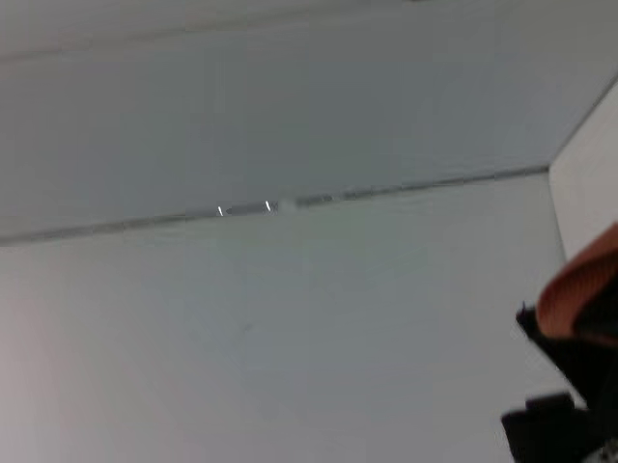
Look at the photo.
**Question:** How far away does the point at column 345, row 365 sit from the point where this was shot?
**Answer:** Maybe 79.4 cm.

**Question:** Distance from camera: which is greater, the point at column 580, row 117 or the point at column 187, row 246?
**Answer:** Probably the point at column 187, row 246.

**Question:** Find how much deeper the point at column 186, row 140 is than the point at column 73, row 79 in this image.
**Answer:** The point at column 186, row 140 is farther by 10.8 cm.

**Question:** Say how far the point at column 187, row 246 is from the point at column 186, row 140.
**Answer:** Somewhere around 25.2 cm.

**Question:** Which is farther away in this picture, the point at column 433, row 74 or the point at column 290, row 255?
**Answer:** The point at column 290, row 255, it's more distant.

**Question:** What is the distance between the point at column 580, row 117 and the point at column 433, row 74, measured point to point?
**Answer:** The distance is about 22.6 cm.

